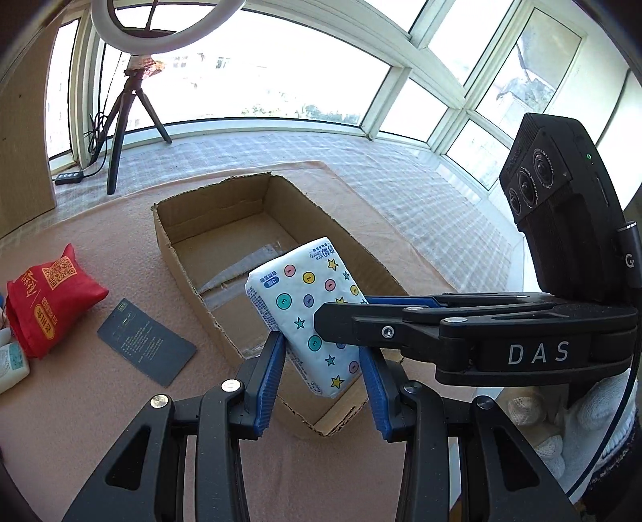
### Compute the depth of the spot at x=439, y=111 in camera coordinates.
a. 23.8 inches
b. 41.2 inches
b. 41.2 inches

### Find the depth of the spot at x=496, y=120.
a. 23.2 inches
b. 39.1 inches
b. 39.1 inches

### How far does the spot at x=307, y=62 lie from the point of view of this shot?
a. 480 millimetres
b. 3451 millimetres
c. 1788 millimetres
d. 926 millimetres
a. 480 millimetres

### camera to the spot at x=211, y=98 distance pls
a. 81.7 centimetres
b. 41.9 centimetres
b. 41.9 centimetres

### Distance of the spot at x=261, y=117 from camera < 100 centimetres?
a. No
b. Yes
b. Yes

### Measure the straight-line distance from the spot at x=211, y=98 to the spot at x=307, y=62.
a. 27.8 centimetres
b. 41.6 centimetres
a. 27.8 centimetres

